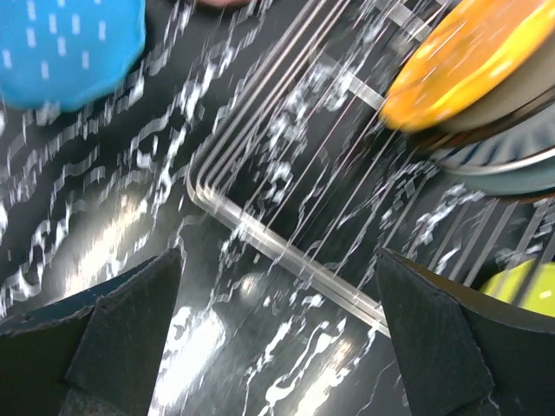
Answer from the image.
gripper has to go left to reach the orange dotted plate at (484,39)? No
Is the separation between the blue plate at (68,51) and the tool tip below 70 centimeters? Yes
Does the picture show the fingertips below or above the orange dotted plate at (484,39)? Below
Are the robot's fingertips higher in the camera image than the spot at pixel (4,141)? No
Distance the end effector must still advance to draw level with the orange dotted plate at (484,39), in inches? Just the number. 7.6
